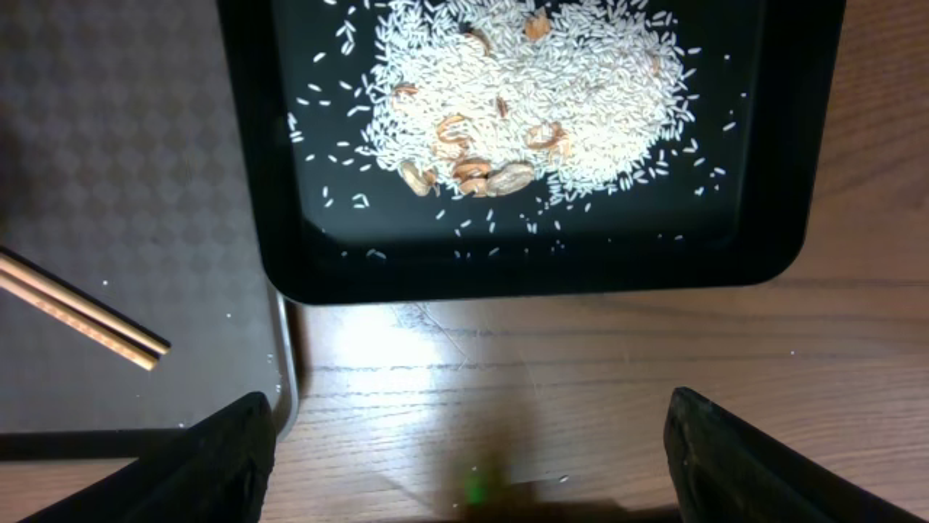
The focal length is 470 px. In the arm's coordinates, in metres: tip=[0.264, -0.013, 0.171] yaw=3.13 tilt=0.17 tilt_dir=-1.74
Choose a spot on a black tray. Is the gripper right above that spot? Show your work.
Black tray: pixel (659, 237)
Spot straight below the gripper: (452, 239)
Gap right in the picture ≈ 0.120 m
Gap up in the picture ≈ 0.001 m
Picture right, in the arm's axes = (cos(yaw), sin(yaw)) = (cos(3.13), sin(3.13)) = (-1.000, 0.012)
Picture up, in the arm's axes = (-sin(yaw), cos(yaw)) = (-0.012, -1.000)
Move = gap right × picture right + gap up × picture up = 0.120 × (-1.000, 0.012) + 0.001 × (-0.012, -1.000) = (-0.120, 0.000) m
Goal = tip + move = (0.264, -0.013) + (-0.120, 0.000) = (0.144, -0.013) m
Length of the move = √((-0.120)² + 0.000²) = 0.120 m
Lined up (within 0.02 m)? 0.120 ≥ 0.02, so no
